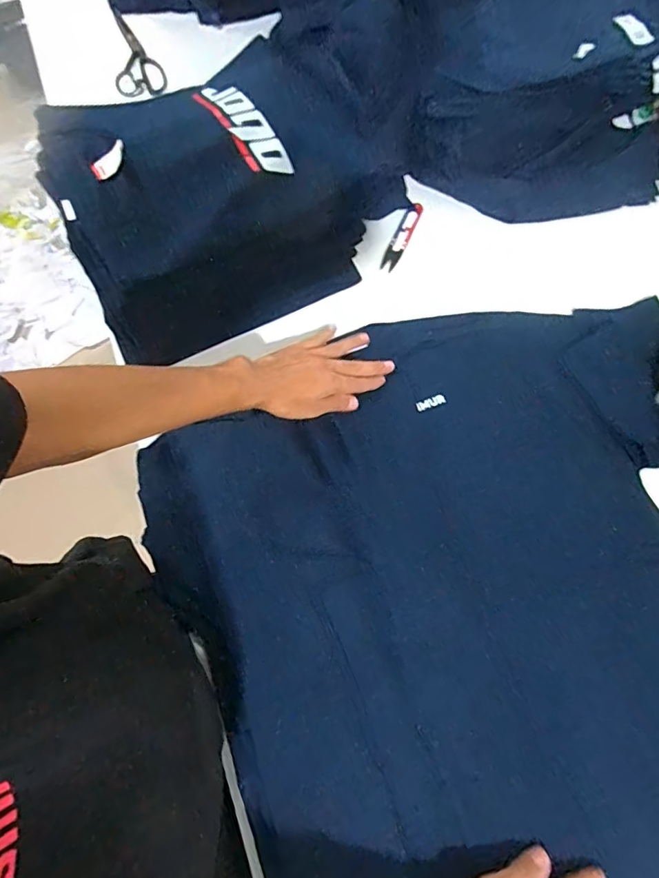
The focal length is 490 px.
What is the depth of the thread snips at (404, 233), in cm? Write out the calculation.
Edges: (419, 203), (386, 270)
Actual size ≈ 10.7 cm
Size in pixels = √((419 - 386)² + (270 - 203)²) = 75 px
Depth = focal length · actual size / size in pixels = 490 · 10.7 / 75 = 69.9 cm
